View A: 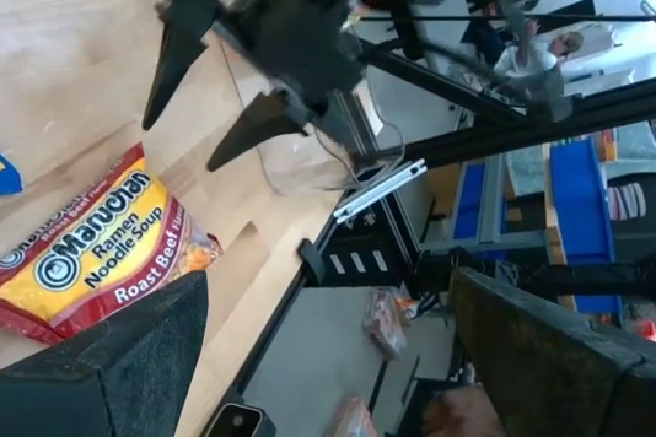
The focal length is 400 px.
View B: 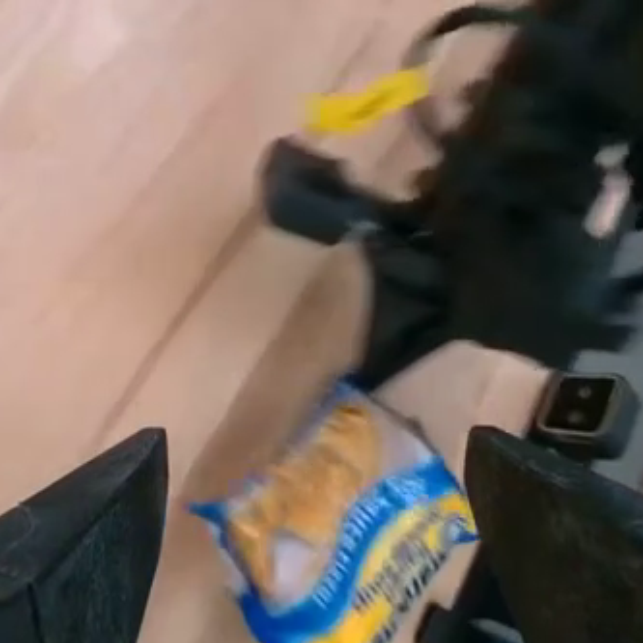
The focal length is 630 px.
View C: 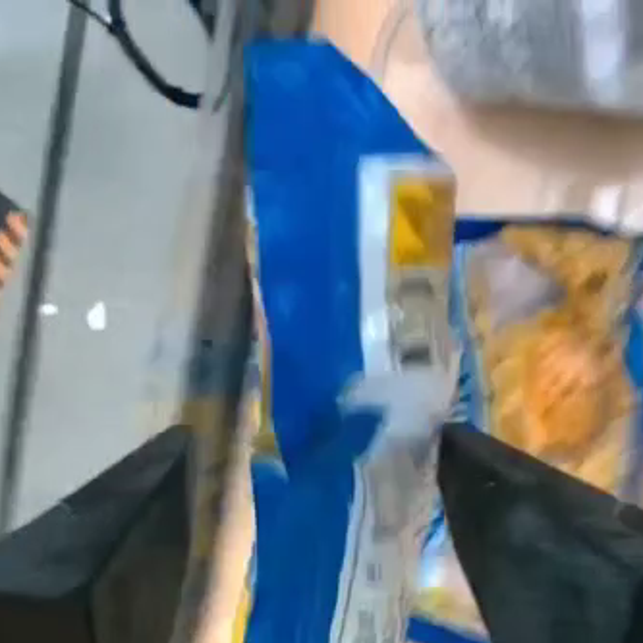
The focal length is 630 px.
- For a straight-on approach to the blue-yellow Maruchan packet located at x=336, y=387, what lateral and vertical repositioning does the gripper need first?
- right 0.1 centimeters, then up 1.8 centimeters
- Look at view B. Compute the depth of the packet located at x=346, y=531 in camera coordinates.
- approximately 27.4 centimeters
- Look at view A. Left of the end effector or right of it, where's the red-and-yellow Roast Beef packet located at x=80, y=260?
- left
